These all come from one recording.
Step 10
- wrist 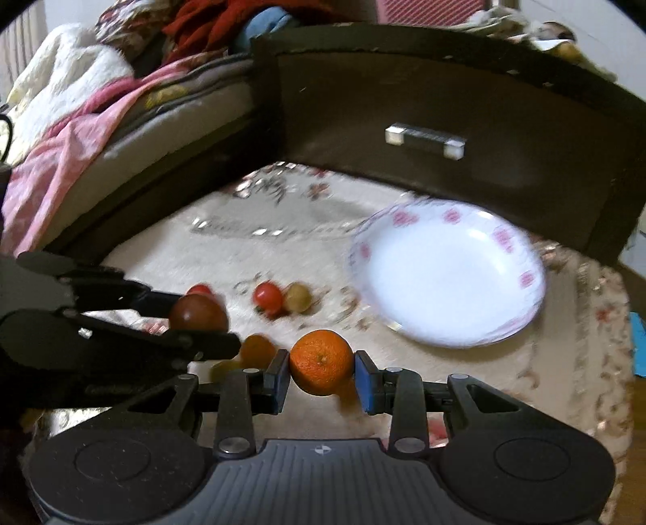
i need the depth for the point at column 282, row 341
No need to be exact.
25 cm or so.
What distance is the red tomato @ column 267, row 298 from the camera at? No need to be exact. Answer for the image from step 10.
25 cm or so.
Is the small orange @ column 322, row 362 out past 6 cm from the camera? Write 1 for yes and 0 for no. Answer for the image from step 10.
1
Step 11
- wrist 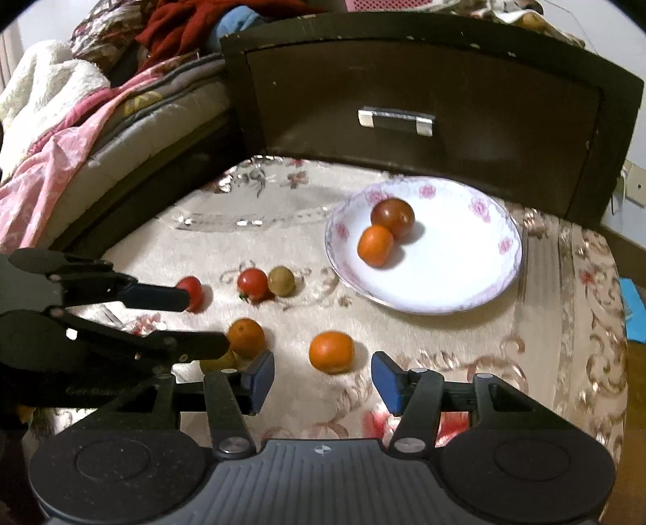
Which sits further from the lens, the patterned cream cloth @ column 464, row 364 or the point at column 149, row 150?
My answer is the point at column 149, row 150.
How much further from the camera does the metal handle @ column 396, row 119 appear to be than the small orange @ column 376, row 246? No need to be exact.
About 4 cm.
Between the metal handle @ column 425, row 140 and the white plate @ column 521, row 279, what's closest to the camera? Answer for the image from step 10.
Closer: the white plate
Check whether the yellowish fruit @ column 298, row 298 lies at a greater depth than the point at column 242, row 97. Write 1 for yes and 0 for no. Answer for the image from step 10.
0
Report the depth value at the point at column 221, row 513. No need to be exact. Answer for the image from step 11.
About 4 cm from the camera.
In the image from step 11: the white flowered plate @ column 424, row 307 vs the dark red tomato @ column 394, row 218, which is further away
The dark red tomato, by depth.
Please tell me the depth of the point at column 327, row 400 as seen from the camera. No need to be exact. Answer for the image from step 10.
I'd say 21 cm.
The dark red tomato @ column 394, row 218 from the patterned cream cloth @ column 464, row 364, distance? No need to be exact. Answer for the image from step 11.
About 14 cm, straight-line.
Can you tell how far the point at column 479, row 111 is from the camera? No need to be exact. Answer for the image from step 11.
Its depth is about 25 cm.
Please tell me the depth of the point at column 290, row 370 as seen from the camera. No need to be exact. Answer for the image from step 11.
Approximately 22 cm.
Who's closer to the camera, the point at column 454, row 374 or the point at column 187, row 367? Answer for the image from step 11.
Should be the point at column 454, row 374.
